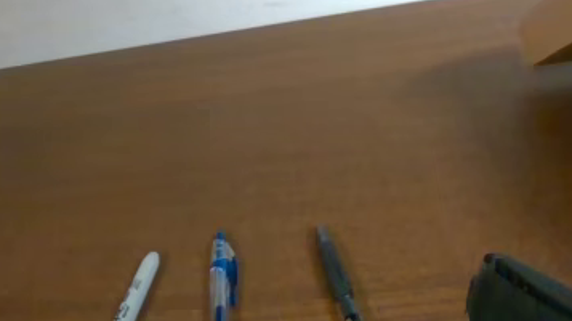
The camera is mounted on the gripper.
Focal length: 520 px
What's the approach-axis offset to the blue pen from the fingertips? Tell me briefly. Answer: 16.9 centimeters in the pointing direction.
